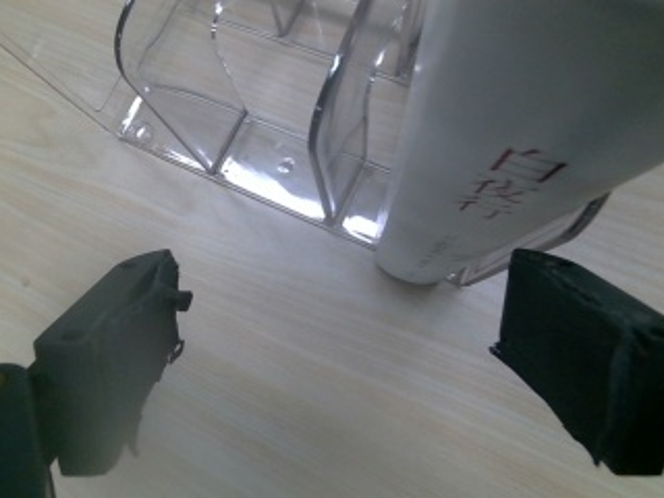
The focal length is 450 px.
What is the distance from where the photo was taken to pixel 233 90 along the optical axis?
0.28 meters

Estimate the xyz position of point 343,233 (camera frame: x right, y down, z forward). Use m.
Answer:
(0.006, -0.009, 0.259)

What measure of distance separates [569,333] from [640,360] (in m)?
0.01

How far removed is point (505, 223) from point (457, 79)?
3.6 cm

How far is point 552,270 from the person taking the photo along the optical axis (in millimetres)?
86

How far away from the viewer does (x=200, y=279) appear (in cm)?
26.2

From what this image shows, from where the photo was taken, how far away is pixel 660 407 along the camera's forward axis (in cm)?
6.9

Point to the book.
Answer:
(528, 135)

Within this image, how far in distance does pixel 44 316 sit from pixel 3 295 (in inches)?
1.36

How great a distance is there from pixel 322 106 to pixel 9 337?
0.26 meters

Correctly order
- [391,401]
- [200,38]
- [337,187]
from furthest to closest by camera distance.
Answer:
[200,38] > [337,187] > [391,401]

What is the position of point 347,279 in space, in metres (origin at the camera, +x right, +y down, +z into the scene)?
(0.008, 0.017, 0.254)

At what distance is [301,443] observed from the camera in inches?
9.43

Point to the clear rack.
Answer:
[258, 115]

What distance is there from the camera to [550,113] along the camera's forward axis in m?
0.07

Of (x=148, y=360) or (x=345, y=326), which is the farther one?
(x=345, y=326)

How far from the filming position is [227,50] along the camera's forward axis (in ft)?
0.95

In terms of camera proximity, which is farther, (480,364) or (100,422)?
(480,364)

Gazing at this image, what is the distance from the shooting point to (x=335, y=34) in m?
0.28
